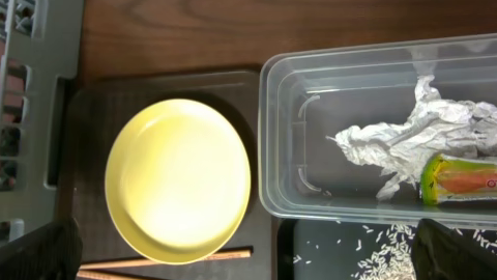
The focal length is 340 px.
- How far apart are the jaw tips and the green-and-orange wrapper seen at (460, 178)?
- approximately 269 mm
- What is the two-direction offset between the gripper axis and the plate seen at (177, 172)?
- 80 mm left; 149 mm down
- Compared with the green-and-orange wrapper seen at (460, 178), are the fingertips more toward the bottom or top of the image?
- bottom
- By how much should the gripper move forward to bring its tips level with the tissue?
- approximately 197 mm
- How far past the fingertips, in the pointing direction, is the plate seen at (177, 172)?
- approximately 271 mm
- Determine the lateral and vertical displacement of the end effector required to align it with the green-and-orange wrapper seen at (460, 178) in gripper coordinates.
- 186 mm right; 91 mm down
